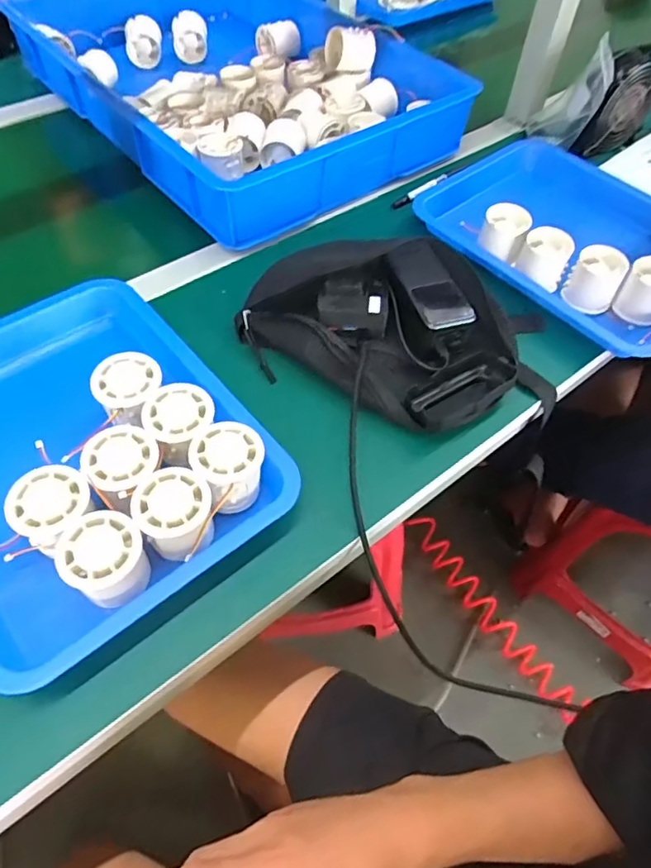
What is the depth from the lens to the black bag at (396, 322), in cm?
57.4
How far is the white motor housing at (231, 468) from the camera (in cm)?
47.0
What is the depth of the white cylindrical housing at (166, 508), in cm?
44.8
